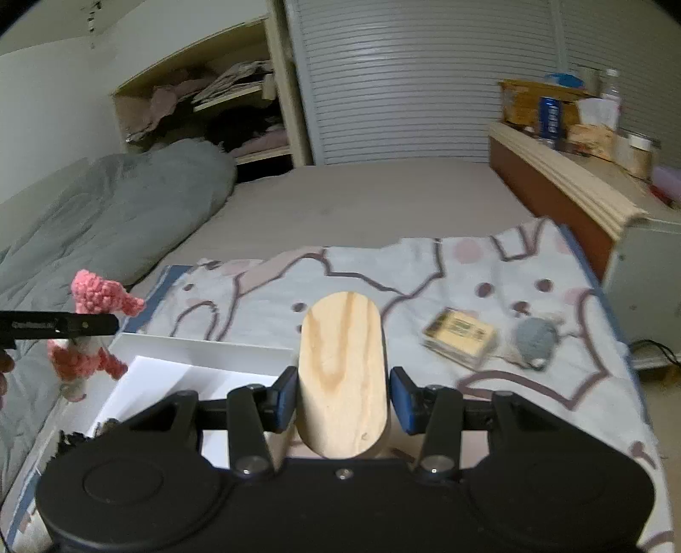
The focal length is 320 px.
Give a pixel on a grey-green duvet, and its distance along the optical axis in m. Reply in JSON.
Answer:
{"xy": [106, 213], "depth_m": 0.740}

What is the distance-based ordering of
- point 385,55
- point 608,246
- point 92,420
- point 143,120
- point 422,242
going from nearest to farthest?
point 608,246
point 92,420
point 422,242
point 385,55
point 143,120

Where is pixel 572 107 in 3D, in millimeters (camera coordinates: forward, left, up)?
(513, -538, 450)

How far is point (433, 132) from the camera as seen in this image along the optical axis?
0.937 meters

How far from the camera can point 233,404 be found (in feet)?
0.275

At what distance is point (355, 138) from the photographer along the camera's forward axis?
39.62 inches

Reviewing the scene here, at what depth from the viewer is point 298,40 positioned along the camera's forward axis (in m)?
0.810

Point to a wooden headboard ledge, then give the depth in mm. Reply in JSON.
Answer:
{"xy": [565, 183], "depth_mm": 386}

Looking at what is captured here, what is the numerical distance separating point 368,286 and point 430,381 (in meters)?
0.189

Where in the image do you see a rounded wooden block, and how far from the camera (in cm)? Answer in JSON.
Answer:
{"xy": [342, 374], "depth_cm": 13.2}

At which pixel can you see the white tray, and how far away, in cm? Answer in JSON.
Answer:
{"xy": [191, 353], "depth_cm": 38.1}

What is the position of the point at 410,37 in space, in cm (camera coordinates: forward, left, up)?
(75.3, -20.1, 82.9)

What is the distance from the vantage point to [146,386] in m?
0.375

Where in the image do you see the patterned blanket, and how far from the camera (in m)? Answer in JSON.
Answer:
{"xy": [425, 272], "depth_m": 0.466}

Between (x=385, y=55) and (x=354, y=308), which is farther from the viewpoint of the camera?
(x=385, y=55)

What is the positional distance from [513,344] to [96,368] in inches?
16.14

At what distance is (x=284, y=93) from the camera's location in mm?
893

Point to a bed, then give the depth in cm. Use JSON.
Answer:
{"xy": [361, 204], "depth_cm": 74.4}

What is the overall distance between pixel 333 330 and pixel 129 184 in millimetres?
1055

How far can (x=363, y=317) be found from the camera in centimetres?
15.0

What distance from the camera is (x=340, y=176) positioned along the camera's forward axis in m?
0.935

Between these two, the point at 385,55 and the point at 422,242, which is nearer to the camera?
the point at 422,242

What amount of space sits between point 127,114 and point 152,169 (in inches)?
21.53
